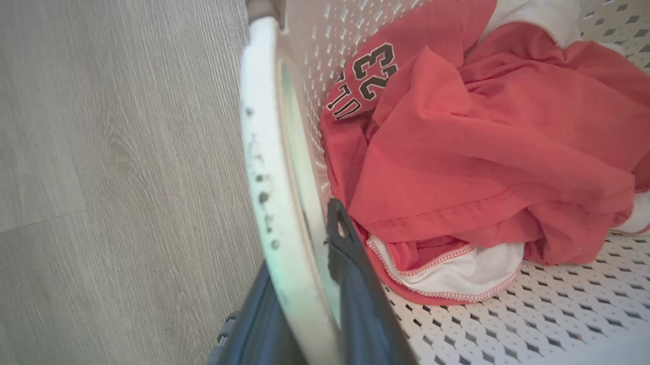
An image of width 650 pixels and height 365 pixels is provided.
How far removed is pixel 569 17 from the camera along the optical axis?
0.168 metres

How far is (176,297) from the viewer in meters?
0.359

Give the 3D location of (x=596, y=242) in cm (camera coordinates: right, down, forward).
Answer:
(18.8, 4.8, 16.0)

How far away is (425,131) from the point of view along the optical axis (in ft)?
0.423

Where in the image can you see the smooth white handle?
(264, 167)

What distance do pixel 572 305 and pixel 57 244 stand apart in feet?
1.933

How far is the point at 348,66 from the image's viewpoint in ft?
0.548

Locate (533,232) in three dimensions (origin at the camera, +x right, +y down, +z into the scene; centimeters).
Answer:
(14.9, 4.2, 17.0)

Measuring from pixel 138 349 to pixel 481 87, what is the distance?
1.773ft

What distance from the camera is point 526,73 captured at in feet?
0.529

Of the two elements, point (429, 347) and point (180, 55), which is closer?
point (429, 347)

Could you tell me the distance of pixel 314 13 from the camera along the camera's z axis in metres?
0.117

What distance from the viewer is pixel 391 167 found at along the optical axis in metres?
0.150

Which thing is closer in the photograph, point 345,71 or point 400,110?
point 400,110

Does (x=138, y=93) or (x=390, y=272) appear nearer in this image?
(x=390, y=272)

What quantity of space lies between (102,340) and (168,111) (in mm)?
363

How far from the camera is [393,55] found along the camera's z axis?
0.162 metres

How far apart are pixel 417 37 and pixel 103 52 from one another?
17.32 inches

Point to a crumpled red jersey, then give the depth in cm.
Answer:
[482, 151], 13.0 cm
